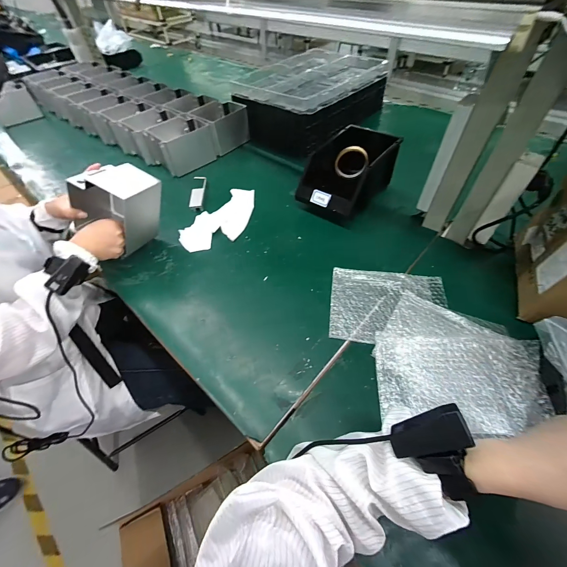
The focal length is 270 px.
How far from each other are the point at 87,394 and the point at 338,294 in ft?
2.030

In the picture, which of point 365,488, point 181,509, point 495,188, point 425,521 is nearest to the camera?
point 425,521

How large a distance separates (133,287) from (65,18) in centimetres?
147.2

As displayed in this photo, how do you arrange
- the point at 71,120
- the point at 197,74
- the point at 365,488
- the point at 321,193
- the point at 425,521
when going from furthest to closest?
1. the point at 197,74
2. the point at 71,120
3. the point at 321,193
4. the point at 365,488
5. the point at 425,521

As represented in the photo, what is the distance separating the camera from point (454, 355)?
17.24 inches

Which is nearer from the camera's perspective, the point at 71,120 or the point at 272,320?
the point at 272,320

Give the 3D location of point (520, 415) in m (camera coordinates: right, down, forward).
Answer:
(0.328, 0.183, 0.376)

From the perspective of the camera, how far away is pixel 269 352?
0.481 m

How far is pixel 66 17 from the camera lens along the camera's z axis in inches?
46.91

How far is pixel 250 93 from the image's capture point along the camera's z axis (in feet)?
2.894

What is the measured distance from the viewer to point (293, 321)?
1.699 ft

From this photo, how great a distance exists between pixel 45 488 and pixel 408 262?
1511mm

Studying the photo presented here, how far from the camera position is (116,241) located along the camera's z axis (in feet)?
1.738

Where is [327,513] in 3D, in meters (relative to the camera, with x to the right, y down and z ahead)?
(0.043, 0.227, 0.269)

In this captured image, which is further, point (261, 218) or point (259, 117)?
point (259, 117)

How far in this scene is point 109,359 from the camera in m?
0.670

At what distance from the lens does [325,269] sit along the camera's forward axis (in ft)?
1.901

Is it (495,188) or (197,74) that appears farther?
(197,74)

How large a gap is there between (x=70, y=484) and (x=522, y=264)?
1.642 meters

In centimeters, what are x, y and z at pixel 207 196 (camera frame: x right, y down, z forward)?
(-21.4, -24.5, 77.0)

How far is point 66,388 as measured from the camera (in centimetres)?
61.2

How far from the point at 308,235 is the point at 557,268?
443 millimetres

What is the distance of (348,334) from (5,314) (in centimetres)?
56.5
